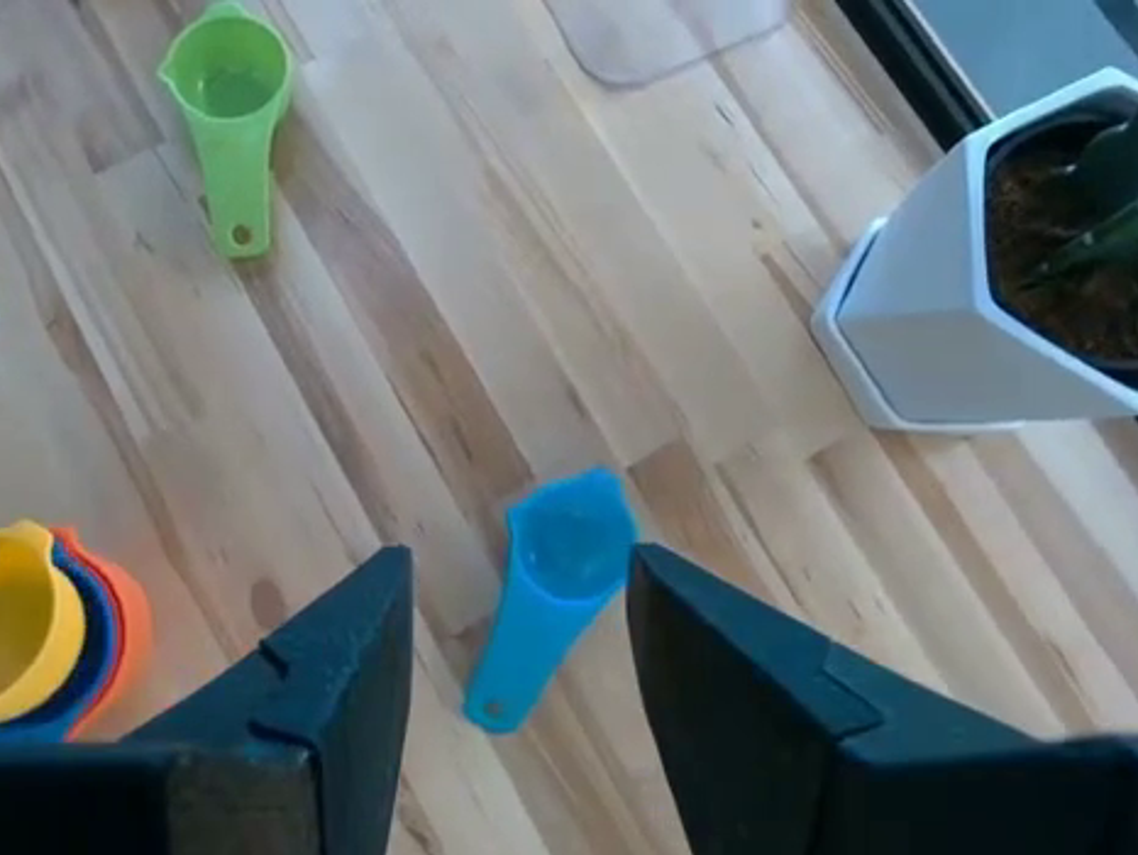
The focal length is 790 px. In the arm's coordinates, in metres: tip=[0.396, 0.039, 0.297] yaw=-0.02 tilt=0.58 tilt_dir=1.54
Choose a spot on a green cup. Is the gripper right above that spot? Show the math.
Green cup: pixel (225, 72)
Where the gripper would land: (471, 608)
Error right in the picture ≈ -0.142 m
Error up in the picture ≈ 0.301 m
Picture right, in the arm's axes = (cos(yaw), sin(yaw)) = (cos(-0.02), sin(-0.02)) = (1.000, -0.020)
Picture up, in the arm's axes = (-sin(yaw), cos(yaw)) = (0.020, 1.000)
Move = error right × picture right + error up × picture up = -0.142 × (1.000, -0.020) + 0.301 × (0.020, 1.000) = (-0.136, 0.304) m
Goal = tip + move = (0.396, 0.039) + (-0.136, 0.304) = (0.260, 0.343) m
Distance to move = √((-0.136)² + 0.304²) = 0.333 m
Lined up (within 0.02 m)? 0.333 ≥ 0.02, so no
